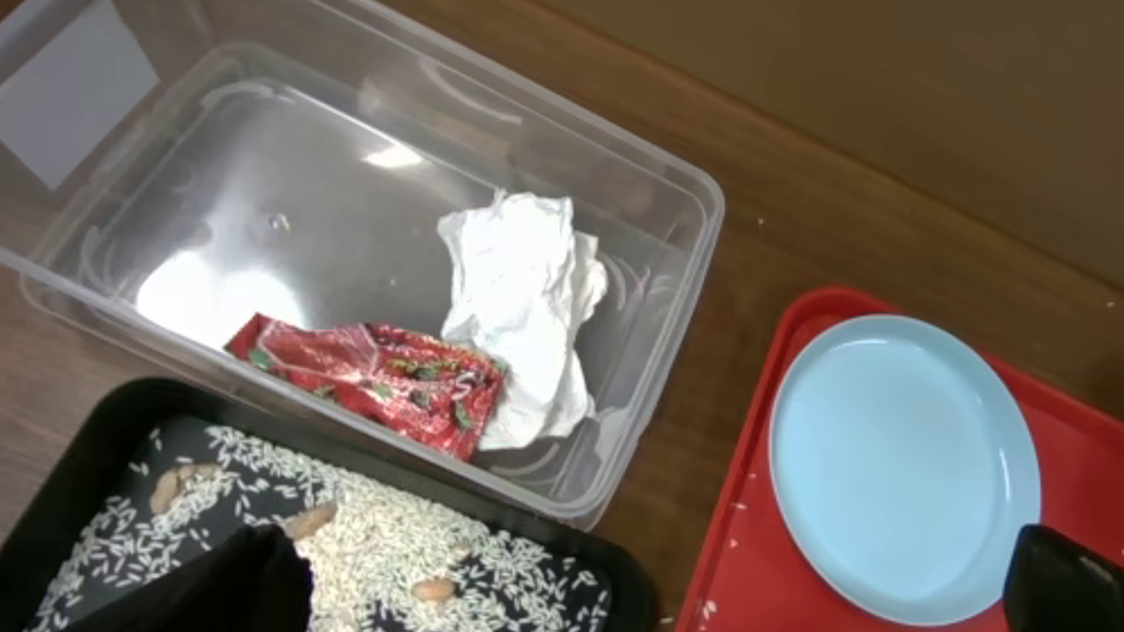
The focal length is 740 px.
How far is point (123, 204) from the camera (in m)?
0.395
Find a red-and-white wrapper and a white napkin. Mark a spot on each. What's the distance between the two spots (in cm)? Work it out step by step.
Red-and-white wrapper: at (375, 375), depth ~ 37.8 cm
White napkin: at (520, 303), depth ~ 39.0 cm
Offset across the image ~ 8.2 cm
Depth offset = 39.0 - 37.8 = 1.2 cm
Distance = sqrt(offset across the image**2 + depth offset**2) = sqrt(8.2**2 + 1.2**2) = 8.3 cm
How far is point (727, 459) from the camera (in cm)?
43.7
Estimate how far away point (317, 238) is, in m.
0.416
